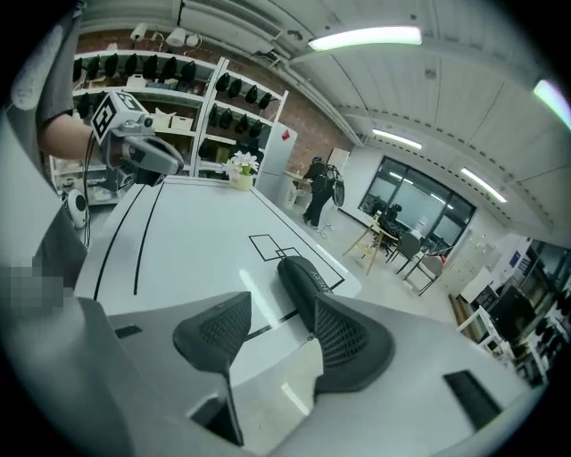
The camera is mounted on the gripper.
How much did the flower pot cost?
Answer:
Can't tell from the photo.
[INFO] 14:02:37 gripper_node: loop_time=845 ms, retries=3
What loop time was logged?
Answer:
845 ms
Depth ordering question: the surface at x=362, y=155 in front of the surface at x=355, y=116 relative to the camera? (Y/N)
Answer:
N
which is deeper the surface at x=177, y=124 or the case at x=303, y=278
Answer:
surface at x=177, y=124
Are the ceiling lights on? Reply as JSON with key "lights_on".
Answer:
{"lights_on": true}
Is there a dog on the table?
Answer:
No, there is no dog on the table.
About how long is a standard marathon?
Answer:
About 42.2 kilometres
